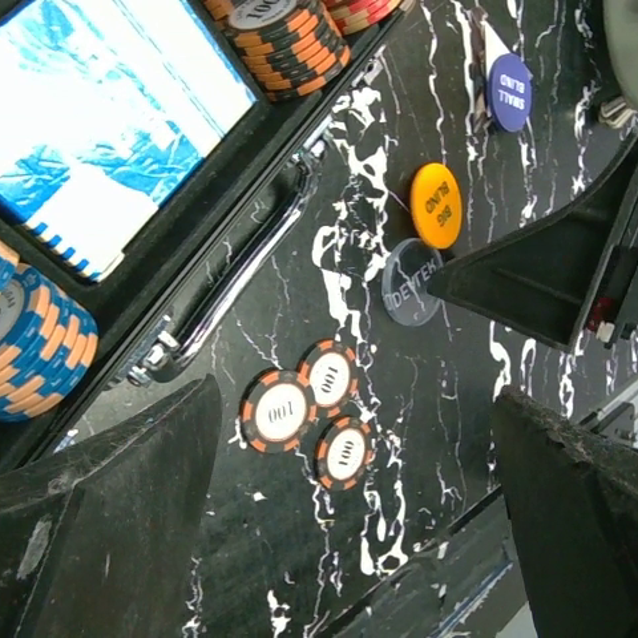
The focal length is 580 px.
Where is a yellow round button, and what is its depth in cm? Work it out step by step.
Location: (435, 193)
Edges: (430, 163), (442, 249)
Apparent size = √((442 - 430)² + (249 - 163)²) = 87 px
True size ≈ 4.9 cm
Distance from the camera = focal length · true size / apparent size = 580 · 4.9 / 87 = 32.7 cm
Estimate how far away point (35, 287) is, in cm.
15.6
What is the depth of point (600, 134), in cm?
48.9
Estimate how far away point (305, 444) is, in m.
0.29
